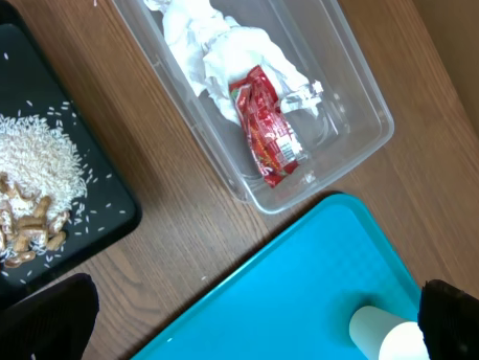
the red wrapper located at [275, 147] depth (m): 0.40
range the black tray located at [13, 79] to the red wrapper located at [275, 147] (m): 0.29
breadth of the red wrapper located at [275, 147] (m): 0.05
